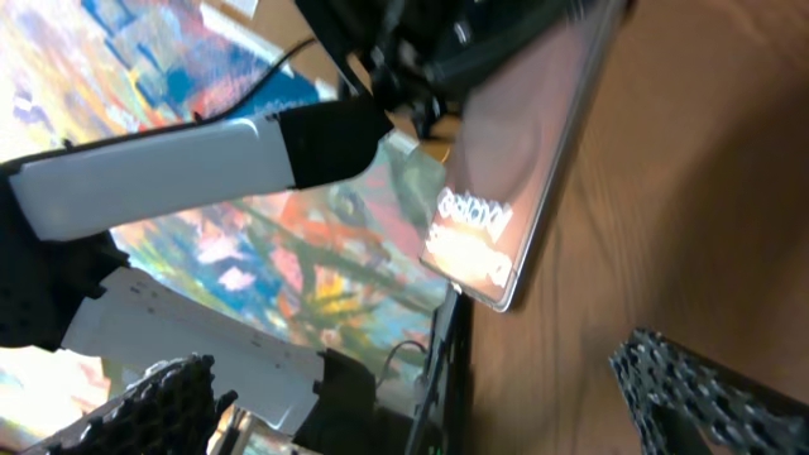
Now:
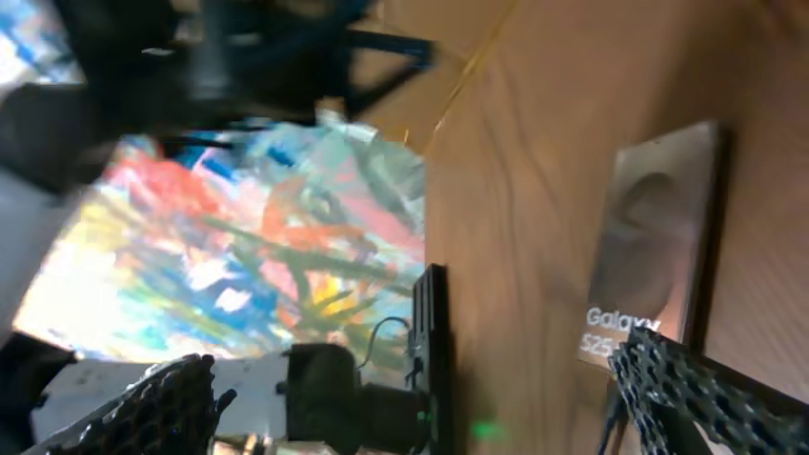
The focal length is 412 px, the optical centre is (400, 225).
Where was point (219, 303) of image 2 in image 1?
[222, 280]
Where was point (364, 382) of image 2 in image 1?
[380, 404]
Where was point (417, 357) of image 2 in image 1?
[432, 387]
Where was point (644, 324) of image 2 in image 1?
hidden
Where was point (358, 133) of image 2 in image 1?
[399, 142]
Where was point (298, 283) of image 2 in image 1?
[305, 276]
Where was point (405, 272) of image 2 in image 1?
[413, 285]
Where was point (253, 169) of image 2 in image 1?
hidden
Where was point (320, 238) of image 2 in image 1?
[337, 236]
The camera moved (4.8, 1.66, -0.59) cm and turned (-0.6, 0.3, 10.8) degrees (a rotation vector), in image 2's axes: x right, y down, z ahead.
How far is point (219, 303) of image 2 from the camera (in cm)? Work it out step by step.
Match in image 1: (222, 280)
Lens distortion: small
With the camera's turn undone = (222, 280) rotated by (0.6, -0.3, -10.8) degrees = (233, 308)
Parallax in x = 233 - 219 = 14 px
Pixels from centre = 233 - 400 = -167 px
Depth = (focal length * move right - pixels from centre * move ahead) / parallax = (412 * 4.8 - (-167) * (-0.59)) / 14 = (1977.6 - 98.53) / 14 = 1879.07 / 14 = 134.2 cm
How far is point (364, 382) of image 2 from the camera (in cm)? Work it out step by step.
Match in image 1: (380, 404)
Lens distortion: small
With the camera's turn undone = (380, 404) rotated by (0.6, -0.3, -10.8) degrees = (411, 400)
Parallax in x = 411 - 364 = 47 px
Pixels from centre = 411 - 400 = 11 px
Depth = (focal length * move right - pixels from centre * move ahead) / parallax = (412 * 4.8 - 11 * (-0.59)) / 47 = (1977.6 - (-6.49)) / 47 = 1984.09 / 47 = 42.2 cm
